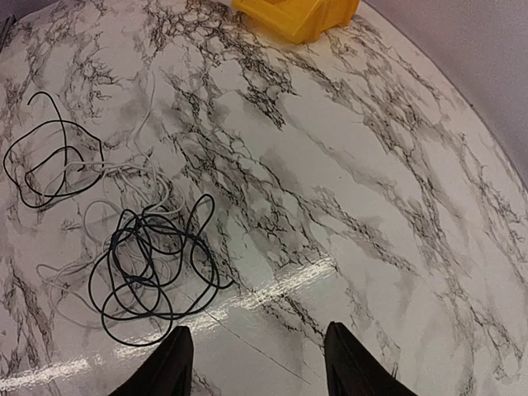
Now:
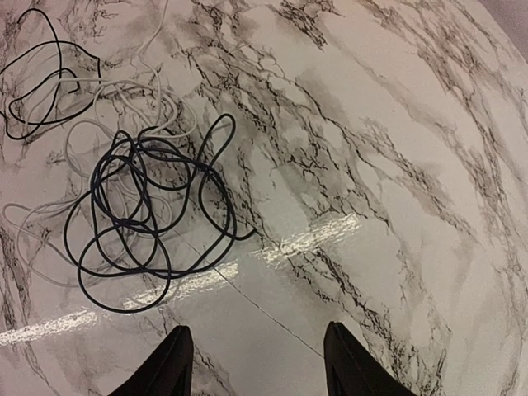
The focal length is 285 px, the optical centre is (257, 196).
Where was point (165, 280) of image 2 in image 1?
[168, 321]
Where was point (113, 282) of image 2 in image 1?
[127, 324]
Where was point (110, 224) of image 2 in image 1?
[122, 280]
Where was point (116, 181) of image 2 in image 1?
[124, 246]
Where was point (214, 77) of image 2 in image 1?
[195, 160]
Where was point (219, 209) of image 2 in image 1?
[205, 267]
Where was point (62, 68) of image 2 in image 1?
[67, 145]
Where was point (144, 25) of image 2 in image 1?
[135, 109]
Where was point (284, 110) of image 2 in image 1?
[251, 186]
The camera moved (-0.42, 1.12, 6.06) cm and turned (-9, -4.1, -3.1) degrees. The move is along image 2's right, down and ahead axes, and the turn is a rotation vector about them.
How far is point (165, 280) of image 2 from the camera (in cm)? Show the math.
Match in image 1: (168, 321)
Lens distortion: too large to triangulate
Estimated depth ≈ 16.5 cm
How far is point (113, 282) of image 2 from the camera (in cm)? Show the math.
Match in image 1: (127, 324)
Lens distortion: too large to triangulate
Estimated depth ≈ 16.3 cm
